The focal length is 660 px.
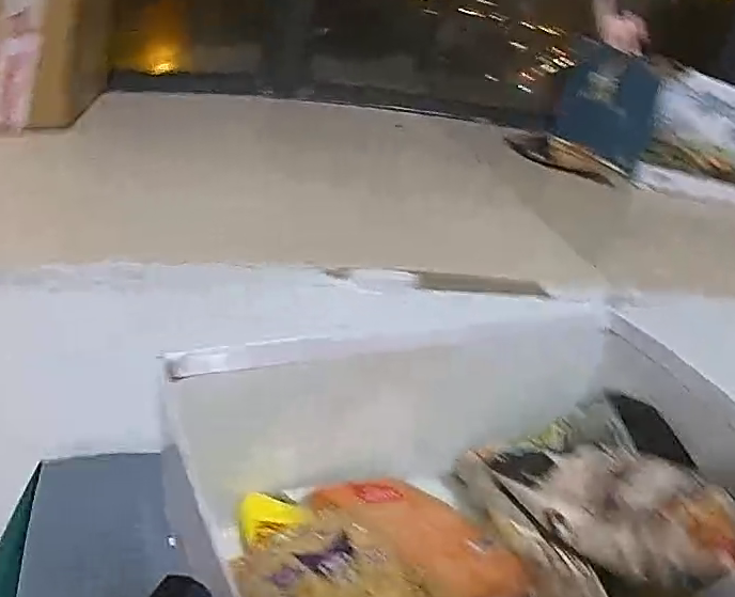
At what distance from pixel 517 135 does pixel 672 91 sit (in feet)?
0.765

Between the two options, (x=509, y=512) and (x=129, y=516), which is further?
(x=129, y=516)

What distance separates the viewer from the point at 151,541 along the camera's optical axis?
1.098 ft

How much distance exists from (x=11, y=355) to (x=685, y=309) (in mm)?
452

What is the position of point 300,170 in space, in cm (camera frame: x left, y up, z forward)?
(5.8, 10.8, 54.6)

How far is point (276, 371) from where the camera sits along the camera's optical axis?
318 mm

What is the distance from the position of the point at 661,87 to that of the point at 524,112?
0.901 ft

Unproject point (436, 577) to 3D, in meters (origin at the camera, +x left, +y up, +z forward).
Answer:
(-0.026, -0.116, 0.256)

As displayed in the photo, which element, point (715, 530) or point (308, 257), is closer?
point (715, 530)

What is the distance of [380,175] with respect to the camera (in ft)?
1.847

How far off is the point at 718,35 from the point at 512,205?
69.0 centimetres

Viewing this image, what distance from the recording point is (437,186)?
56.7 centimetres

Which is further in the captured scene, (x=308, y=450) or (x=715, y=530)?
(x=308, y=450)

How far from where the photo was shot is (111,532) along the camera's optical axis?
337 mm

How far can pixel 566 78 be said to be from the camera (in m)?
0.921

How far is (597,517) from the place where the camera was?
0.276 meters

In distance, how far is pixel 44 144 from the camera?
0.544m

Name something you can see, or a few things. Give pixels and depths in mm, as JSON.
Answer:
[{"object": "orange cake pack", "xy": [439, 537], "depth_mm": 283}, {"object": "white open box", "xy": [247, 420], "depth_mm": 321}]
